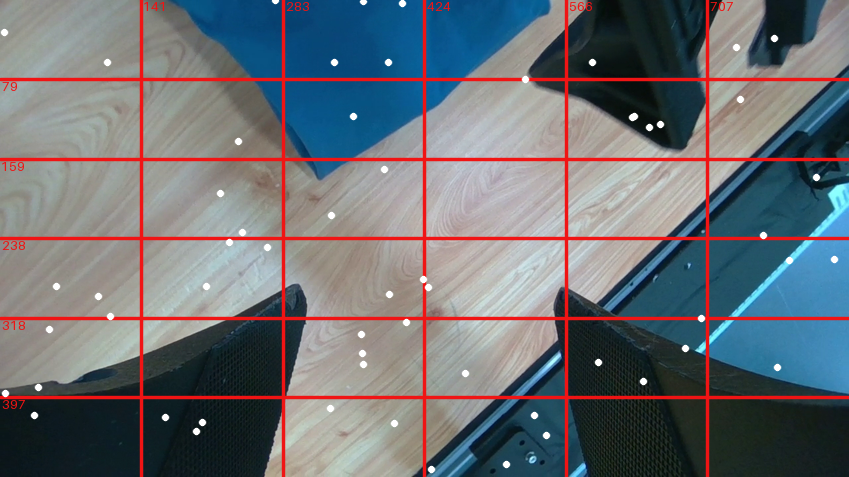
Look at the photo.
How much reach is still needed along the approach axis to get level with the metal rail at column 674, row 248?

201 millimetres

